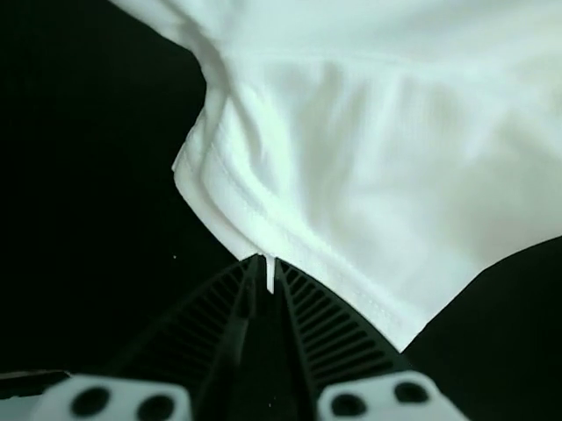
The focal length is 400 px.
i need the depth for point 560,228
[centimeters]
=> 16.7 cm
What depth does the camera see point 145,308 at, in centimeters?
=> 16.9 cm
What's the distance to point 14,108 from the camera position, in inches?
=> 5.3 in
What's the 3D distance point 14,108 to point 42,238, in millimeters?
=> 49 mm
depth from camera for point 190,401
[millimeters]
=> 74 mm
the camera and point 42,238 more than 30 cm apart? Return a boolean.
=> False
